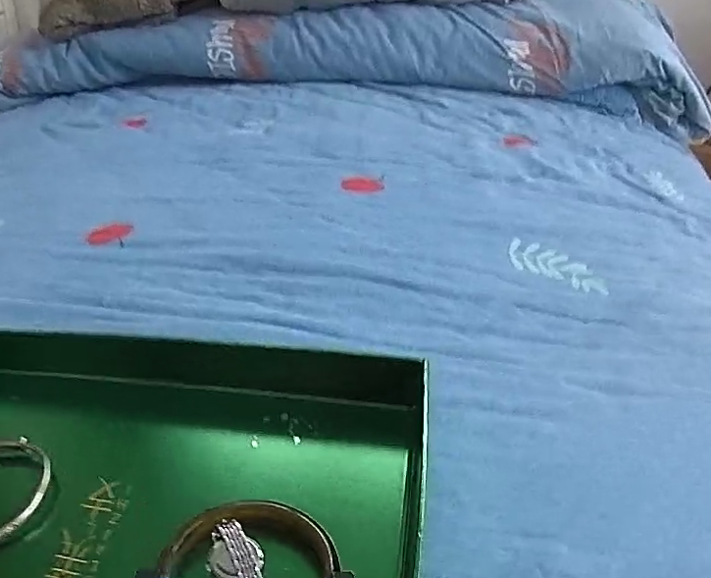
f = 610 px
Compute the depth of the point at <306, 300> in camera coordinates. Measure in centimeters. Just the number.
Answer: 42.3
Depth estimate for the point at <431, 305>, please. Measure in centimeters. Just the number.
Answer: 42.6
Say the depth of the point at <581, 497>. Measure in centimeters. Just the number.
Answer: 27.7
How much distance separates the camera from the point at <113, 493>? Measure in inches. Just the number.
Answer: 10.3
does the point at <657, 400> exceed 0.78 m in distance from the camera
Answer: no
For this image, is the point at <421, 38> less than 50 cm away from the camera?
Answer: no
